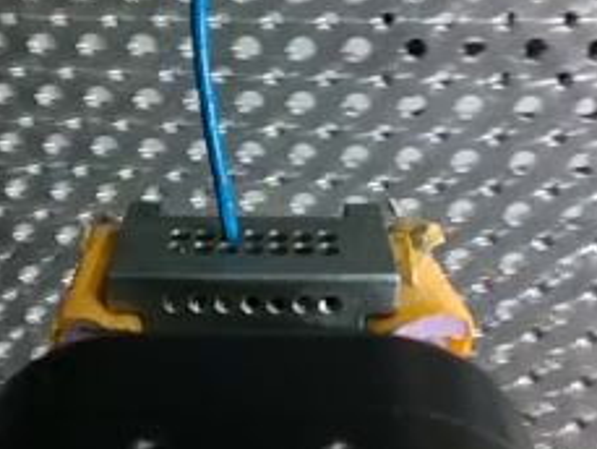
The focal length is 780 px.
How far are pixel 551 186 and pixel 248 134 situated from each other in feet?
0.373

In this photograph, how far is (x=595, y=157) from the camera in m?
0.286

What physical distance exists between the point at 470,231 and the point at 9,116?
0.188 meters

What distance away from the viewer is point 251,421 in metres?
0.079

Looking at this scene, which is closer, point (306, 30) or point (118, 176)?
point (306, 30)

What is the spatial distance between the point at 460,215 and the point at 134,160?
0.424 ft

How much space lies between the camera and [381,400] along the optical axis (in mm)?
82

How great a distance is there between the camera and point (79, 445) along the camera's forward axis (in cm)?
7.5

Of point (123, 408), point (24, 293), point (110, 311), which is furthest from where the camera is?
point (24, 293)

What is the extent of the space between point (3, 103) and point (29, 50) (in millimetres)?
25

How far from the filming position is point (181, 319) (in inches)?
4.68

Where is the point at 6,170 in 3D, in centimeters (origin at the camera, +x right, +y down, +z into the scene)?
(-12.2, -2.2, 31.8)

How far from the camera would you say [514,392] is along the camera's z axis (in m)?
0.328

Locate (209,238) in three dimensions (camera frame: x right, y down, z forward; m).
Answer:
(-0.014, 0.002, 0.124)

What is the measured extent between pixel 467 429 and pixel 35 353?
1.005ft

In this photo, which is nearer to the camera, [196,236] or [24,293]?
[196,236]

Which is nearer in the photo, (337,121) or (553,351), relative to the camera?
(337,121)

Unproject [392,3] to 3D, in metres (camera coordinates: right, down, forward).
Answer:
(0.033, -0.077, 0.273)

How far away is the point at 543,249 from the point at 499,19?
89 millimetres

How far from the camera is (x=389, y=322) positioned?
12.1 cm

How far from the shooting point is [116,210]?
1.047ft

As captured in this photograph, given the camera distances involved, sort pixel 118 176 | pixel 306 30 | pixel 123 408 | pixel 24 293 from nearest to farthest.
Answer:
pixel 123 408, pixel 306 30, pixel 118 176, pixel 24 293

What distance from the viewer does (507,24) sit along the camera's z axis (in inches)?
10.70
